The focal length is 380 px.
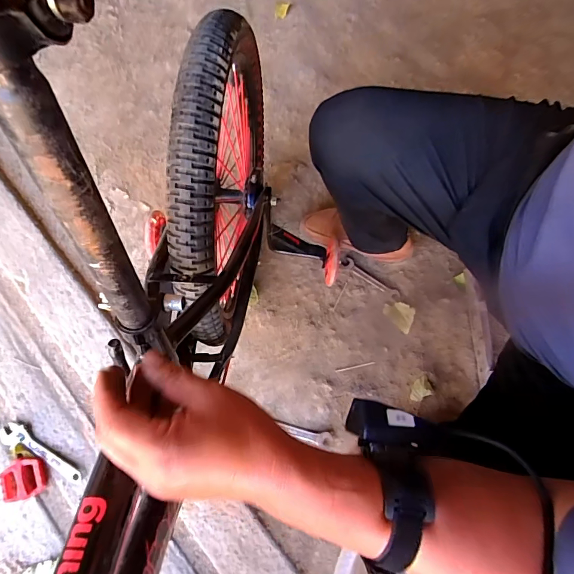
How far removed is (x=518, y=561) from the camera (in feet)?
0.805

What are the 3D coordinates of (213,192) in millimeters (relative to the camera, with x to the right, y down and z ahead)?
(-80, -103, 417)

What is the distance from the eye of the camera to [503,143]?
16.99 inches

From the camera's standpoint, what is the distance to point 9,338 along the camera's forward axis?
822 millimetres

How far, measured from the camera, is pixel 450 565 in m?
0.249

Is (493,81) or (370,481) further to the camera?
(493,81)

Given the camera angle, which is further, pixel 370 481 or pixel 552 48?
pixel 552 48

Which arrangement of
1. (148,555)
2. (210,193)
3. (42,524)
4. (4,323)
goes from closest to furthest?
(148,555) → (210,193) → (42,524) → (4,323)

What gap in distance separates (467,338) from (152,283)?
27.46 inches

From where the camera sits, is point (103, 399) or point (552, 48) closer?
point (103, 399)

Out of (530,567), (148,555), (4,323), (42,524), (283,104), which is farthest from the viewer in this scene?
(283,104)

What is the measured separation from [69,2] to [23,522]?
91.5 centimetres

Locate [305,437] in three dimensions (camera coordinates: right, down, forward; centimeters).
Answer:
(3.8, 31.5, 78.3)

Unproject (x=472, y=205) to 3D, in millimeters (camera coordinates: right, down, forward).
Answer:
(217, -94, 449)

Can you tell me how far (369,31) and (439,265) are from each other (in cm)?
68.9

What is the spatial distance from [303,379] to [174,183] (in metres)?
0.543

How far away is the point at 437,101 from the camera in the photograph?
454 millimetres

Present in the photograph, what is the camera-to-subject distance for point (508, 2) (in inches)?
42.49

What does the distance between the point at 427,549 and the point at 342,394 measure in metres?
0.574

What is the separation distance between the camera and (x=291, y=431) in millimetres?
785

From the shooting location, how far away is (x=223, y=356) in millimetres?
545

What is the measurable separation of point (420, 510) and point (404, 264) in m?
0.705

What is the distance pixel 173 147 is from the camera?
0.405m
